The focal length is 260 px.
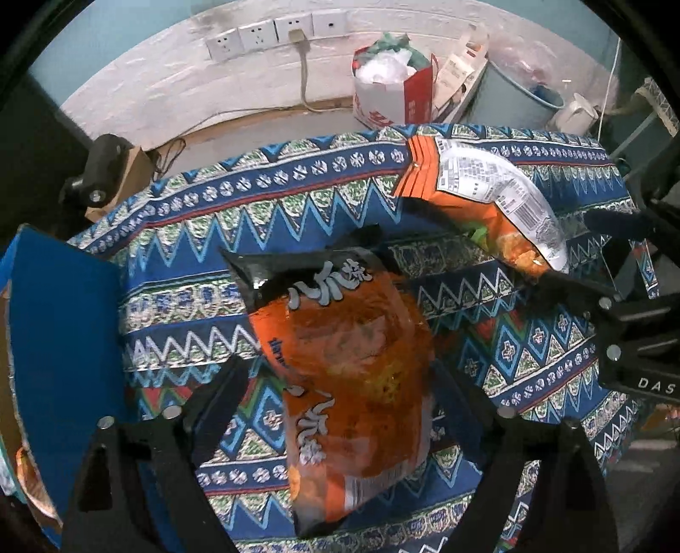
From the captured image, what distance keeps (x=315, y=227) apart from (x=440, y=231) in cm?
9.3

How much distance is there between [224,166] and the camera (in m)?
0.170

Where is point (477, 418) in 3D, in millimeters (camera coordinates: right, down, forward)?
(45, 42, 67)

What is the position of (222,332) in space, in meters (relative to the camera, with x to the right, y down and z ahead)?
(-0.076, 0.030, 0.160)

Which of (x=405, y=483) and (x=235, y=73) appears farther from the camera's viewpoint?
(x=235, y=73)

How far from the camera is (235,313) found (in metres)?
0.164

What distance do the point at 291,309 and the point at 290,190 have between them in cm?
10.7

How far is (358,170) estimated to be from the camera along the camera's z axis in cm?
17.4

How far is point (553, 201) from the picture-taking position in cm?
18.0

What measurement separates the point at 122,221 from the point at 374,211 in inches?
8.74

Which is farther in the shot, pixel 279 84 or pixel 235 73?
pixel 279 84

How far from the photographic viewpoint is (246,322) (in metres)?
0.164

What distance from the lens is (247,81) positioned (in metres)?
0.508

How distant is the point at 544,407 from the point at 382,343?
0.604ft

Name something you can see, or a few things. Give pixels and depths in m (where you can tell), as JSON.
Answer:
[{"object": "blue box", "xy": [59, 340]}, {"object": "patterned cloth", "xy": [191, 238], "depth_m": 0.169}]

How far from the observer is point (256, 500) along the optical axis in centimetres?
13.1

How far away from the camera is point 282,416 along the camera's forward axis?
0.500 ft

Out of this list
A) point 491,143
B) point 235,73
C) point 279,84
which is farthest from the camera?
point 279,84
